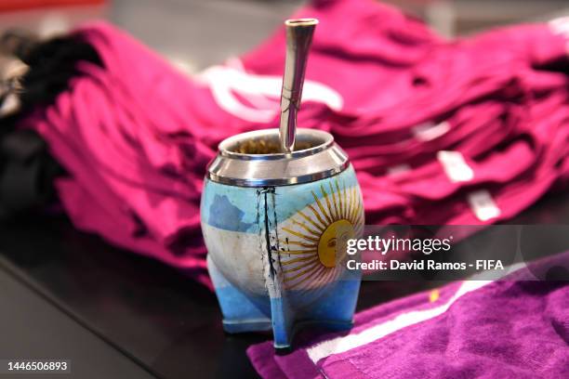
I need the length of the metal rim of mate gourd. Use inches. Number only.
3.1
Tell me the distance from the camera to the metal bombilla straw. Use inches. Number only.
19.8
